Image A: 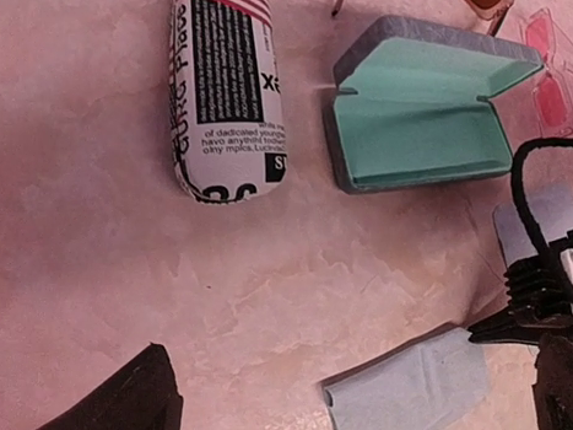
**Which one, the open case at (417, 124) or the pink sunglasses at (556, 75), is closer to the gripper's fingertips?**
open case

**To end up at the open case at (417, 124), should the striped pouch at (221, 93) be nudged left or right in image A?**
right

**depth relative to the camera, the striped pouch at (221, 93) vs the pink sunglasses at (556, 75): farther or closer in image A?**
closer

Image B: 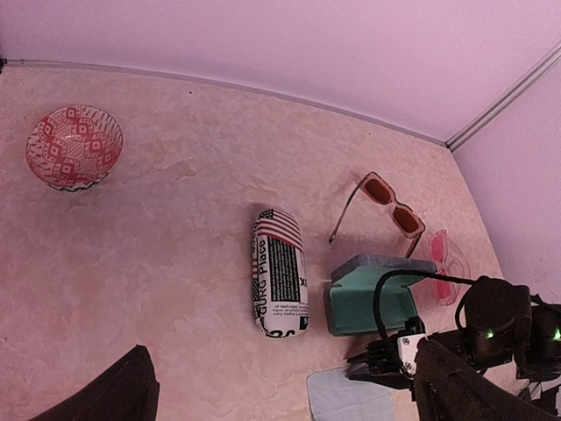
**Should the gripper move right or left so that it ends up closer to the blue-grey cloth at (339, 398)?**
right

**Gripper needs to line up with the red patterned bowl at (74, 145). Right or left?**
left

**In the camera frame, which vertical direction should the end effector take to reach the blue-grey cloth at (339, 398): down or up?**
down

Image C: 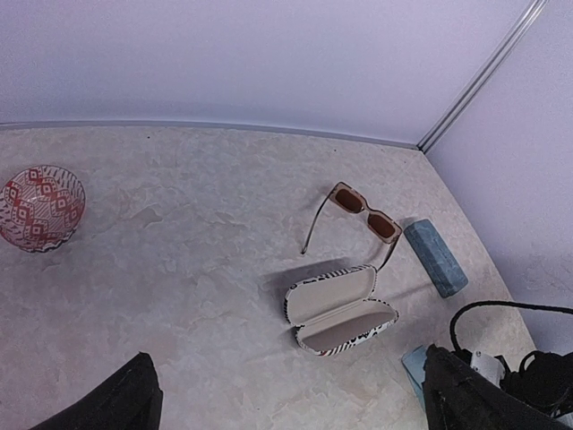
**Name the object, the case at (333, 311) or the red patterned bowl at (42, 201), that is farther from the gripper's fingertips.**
red patterned bowl

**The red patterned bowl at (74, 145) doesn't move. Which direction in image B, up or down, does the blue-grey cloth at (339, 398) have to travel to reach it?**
up

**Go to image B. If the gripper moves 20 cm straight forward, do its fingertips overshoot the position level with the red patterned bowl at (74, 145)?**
No.

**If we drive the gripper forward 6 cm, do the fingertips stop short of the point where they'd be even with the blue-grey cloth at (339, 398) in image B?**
Yes.

